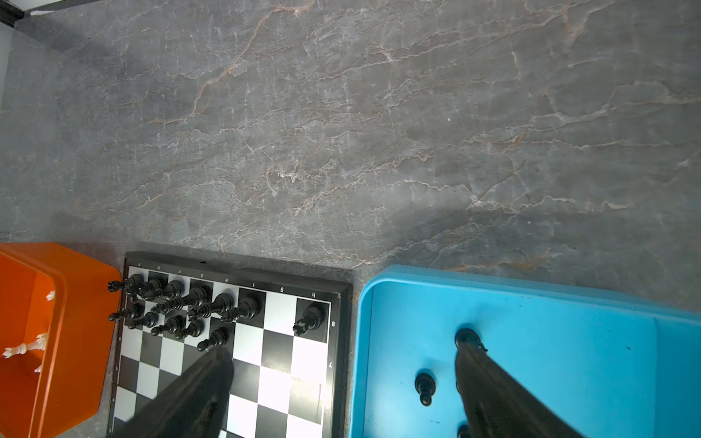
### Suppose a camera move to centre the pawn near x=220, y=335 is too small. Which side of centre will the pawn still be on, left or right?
left

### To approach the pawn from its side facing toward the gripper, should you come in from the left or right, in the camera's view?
right

